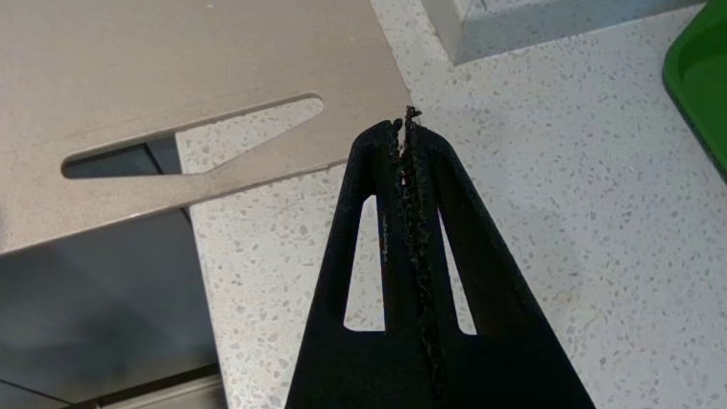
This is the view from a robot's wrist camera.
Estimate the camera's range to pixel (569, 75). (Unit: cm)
approximately 36.0 cm

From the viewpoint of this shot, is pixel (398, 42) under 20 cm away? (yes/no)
no

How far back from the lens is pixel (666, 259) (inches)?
approximately 12.5 in

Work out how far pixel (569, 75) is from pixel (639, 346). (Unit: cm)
approximately 15.4 cm

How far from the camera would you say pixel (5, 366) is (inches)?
approximately 28.0 in

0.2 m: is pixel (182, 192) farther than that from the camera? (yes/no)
yes

